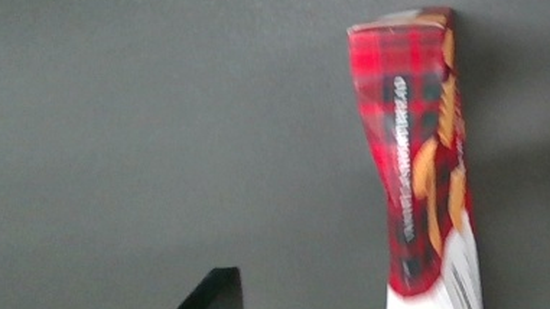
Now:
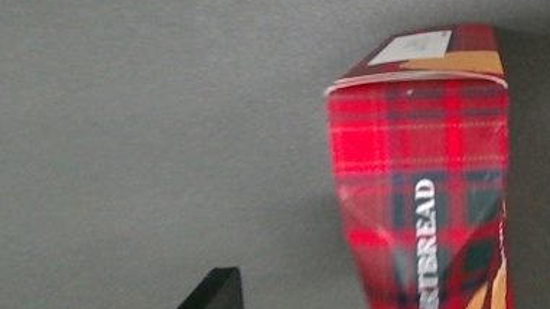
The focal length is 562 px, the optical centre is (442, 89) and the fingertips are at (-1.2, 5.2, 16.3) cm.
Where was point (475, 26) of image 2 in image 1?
[438, 7]
